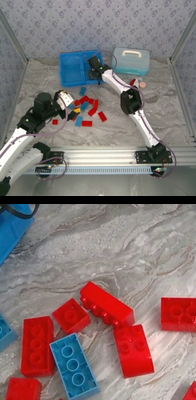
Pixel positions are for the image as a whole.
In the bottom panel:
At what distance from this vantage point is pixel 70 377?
31.5 cm

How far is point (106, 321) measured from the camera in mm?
341

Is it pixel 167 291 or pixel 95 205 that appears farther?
pixel 95 205

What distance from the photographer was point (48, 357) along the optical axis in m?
0.322

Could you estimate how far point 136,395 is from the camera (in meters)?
0.313

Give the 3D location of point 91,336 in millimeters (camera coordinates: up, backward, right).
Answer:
(-40, -351, -9)

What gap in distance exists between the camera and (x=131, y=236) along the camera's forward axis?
41.6cm

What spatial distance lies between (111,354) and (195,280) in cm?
13.4

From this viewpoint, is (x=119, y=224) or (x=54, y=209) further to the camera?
(x=54, y=209)

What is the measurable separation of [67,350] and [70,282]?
0.102 m

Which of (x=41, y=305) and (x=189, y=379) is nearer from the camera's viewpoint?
(x=189, y=379)

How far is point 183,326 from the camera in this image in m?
0.322

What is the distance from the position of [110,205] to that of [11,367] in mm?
278

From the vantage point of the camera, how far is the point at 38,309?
379 millimetres

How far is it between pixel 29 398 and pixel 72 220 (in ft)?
0.877

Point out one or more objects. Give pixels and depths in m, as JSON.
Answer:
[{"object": "blue brick", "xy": [75, 366], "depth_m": 0.318}, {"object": "red brick", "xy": [194, 314], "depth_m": 0.327}]

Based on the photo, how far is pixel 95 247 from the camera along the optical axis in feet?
1.363

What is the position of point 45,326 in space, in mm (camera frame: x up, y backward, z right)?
(-28, -343, -61)
